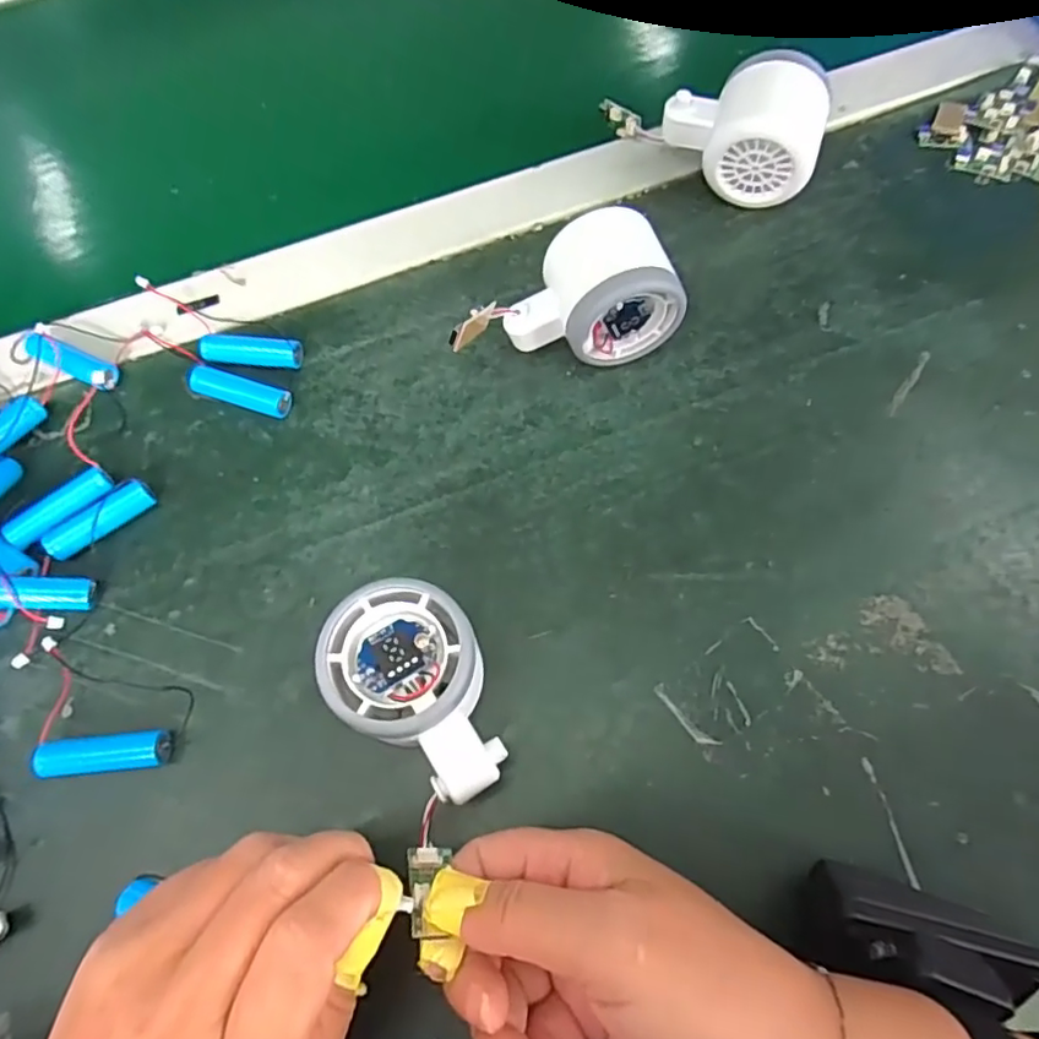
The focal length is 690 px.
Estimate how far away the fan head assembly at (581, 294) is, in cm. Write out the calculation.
Opposite edges: (458, 351), (616, 206)
Actual span ≈ 10.8 cm
Span in the image = √((616 − 458)² + (351 − 206)²) = 214 px
Depth = focal length × actual span / span in the image = 690 × 10.8 / 214 = 34.8 cm
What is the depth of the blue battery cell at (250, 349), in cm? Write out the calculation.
Opposite edges: (197, 346), (303, 355)
Actual span ≈ 5.6 cm
Span in the image = √((303 − 197)² + (355 − 346)²) = 106 px
Depth = focal length × actual span / span in the image = 690 × 5.6 / 106 = 36.5 cm
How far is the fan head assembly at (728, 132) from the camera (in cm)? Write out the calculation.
Opposite edges: (600, 107), (830, 107)
Actual span ≈ 12.9 cm
Span in the image = 830 − 600 = 230 px
Depth = focal length × actual span / span in the image = 690 × 12.9 / 230 = 38.7 cm
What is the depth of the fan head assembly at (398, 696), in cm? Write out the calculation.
Opposite edges: (331, 613), (507, 757)
Actual span ≈ 9.1 cm
Span in the image = √((507 − 331)² + (757 − 613)²) = 227 px
Depth = focal length × actual span / span in the image = 690 × 9.1 / 227 = 27.7 cm
